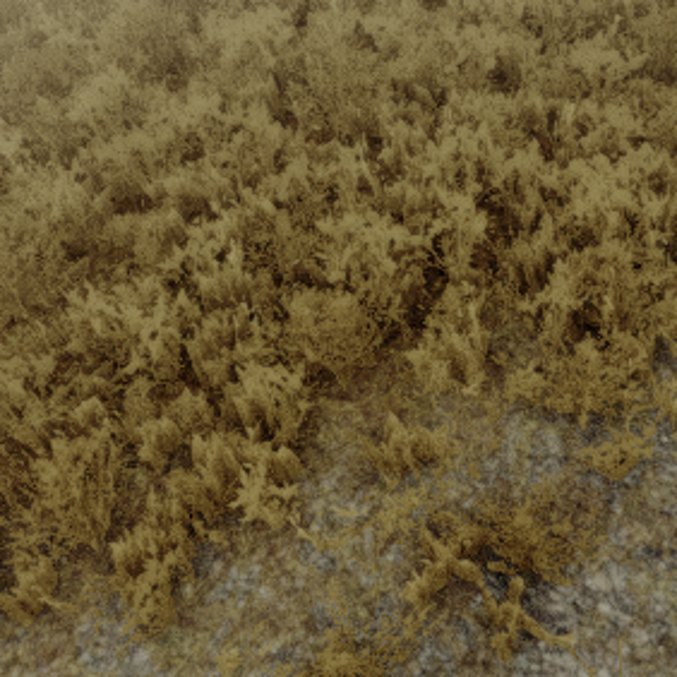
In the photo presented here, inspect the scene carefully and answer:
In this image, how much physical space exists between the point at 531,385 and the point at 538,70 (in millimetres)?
3035

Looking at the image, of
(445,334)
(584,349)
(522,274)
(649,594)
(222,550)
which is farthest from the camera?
(522,274)

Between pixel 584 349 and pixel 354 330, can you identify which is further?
pixel 354 330

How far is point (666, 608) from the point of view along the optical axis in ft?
11.5

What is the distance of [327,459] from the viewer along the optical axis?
4.31 meters

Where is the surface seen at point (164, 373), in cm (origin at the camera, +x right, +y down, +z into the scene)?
(-110, 19, 508)

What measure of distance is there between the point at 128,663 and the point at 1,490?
1.20 meters

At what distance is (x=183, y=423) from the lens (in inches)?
184

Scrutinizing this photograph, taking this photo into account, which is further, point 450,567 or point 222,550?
point 222,550

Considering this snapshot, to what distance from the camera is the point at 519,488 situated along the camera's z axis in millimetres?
3961

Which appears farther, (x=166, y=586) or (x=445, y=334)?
(x=445, y=334)

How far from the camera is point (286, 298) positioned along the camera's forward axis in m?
5.01

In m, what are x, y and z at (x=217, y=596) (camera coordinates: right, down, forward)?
(-0.56, 1.20, 3.93)

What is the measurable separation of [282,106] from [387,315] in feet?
8.85

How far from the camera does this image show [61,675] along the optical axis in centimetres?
385

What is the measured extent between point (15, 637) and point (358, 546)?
1.70 metres

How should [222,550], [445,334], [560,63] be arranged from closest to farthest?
[222,550] < [445,334] < [560,63]

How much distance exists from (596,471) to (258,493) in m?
1.70

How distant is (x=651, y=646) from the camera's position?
3.42 meters

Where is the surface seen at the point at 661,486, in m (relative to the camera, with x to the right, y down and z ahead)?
(1.60, 0.70, 3.83)

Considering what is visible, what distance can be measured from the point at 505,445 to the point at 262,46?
4.10 meters

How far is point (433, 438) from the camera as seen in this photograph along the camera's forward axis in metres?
4.06

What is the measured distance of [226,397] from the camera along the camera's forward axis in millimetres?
4663
